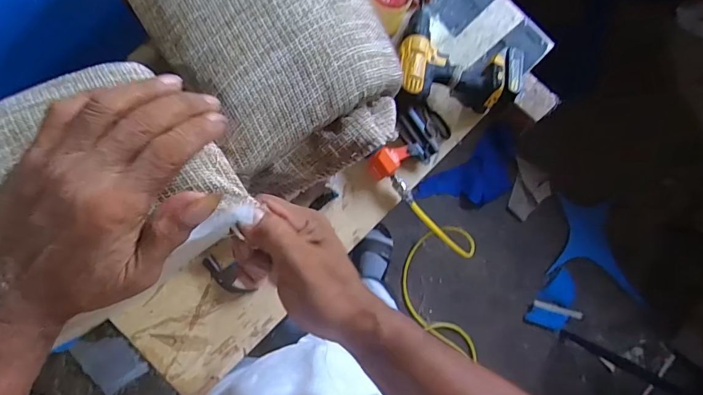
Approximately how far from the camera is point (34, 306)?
22.1 cm

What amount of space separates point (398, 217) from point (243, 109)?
0.987 meters

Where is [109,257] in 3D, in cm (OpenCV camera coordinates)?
(-13.0, 3.2, 21.7)

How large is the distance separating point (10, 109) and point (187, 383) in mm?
591

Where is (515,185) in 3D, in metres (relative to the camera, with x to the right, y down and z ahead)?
(0.499, -0.039, 1.316)

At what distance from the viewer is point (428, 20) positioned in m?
0.797

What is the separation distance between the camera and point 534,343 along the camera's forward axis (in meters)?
1.267

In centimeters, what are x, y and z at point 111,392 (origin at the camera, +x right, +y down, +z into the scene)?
(-66.5, 54.0, 113.0)

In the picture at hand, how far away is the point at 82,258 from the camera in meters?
0.214

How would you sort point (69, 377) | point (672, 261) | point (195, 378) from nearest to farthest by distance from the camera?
1. point (195, 378)
2. point (69, 377)
3. point (672, 261)

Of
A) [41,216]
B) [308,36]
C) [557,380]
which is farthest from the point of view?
[557,380]

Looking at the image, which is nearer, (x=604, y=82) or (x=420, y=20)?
(x=420, y=20)

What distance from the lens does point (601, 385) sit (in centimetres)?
127.9

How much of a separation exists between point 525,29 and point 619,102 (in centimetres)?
70.1

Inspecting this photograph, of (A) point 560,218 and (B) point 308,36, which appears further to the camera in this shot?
(A) point 560,218

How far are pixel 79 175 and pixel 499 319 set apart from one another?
127.1 centimetres

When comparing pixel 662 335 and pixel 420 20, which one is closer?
pixel 420 20

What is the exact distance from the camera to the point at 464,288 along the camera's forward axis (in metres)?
1.287

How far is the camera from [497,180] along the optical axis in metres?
1.305

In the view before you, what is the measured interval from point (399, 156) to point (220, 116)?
21.37 inches

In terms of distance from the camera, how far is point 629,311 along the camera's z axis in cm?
132.4

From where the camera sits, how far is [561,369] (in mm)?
1267

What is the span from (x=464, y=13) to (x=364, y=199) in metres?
0.423
